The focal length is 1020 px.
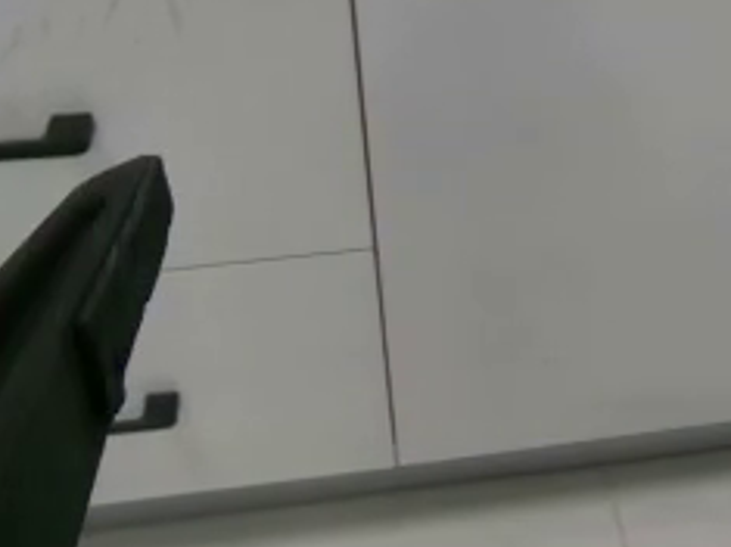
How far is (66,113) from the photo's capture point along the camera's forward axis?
0.532 meters

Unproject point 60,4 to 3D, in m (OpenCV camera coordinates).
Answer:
(-0.140, -0.125, 0.493)

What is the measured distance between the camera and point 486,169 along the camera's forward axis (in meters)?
0.562

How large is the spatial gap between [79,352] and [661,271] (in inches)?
21.95

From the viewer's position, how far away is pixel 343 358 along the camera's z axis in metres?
0.655

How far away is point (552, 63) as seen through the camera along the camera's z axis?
0.520 metres

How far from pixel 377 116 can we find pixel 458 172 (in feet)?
0.190

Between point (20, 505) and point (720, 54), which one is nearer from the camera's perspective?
point (20, 505)

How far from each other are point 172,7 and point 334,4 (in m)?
0.076

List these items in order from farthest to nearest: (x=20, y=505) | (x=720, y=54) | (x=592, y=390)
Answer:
(x=592, y=390), (x=720, y=54), (x=20, y=505)

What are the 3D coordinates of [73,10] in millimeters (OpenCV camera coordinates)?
(-135, -123, 496)

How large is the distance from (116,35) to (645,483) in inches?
21.38

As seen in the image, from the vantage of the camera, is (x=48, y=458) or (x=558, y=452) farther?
(x=558, y=452)

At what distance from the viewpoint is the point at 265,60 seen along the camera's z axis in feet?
1.683

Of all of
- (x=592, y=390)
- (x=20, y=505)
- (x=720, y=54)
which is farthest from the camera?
(x=592, y=390)

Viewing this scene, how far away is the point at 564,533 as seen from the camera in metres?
0.793

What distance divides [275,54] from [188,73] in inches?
1.74

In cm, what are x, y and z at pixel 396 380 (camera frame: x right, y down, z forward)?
(2.2, 7.0, 67.2)

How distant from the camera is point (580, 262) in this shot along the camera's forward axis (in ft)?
2.012

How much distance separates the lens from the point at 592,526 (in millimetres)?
794

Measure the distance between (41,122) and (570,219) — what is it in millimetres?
290

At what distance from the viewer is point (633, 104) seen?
0.538 metres

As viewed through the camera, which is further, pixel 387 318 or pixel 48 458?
pixel 387 318
